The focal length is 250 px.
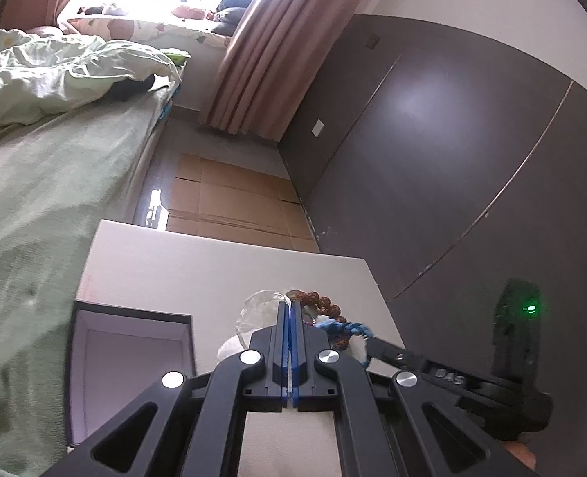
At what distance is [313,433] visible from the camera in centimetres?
20.6

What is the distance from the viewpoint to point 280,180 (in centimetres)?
148.8

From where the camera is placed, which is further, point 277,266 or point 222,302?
point 277,266

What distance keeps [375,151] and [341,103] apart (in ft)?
1.42

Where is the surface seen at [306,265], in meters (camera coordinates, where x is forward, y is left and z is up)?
(0.387, -0.020, -0.042)

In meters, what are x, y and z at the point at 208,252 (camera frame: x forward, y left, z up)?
(0.316, 0.111, -0.018)

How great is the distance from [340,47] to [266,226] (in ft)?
4.07

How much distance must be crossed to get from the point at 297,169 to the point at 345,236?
64.5 centimetres

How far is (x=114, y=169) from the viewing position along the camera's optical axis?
1.117ft

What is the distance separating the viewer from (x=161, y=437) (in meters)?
0.04

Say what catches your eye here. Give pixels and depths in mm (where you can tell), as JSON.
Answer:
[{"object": "clear bag", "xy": [263, 310]}, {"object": "box", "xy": [134, 347], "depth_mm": 185}]

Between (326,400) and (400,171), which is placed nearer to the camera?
(326,400)

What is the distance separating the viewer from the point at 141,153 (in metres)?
0.58

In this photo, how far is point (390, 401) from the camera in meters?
0.06

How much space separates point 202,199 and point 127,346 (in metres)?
0.95

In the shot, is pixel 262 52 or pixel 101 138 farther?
pixel 262 52

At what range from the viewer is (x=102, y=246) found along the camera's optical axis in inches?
9.29

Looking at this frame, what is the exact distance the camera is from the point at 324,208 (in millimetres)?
1208
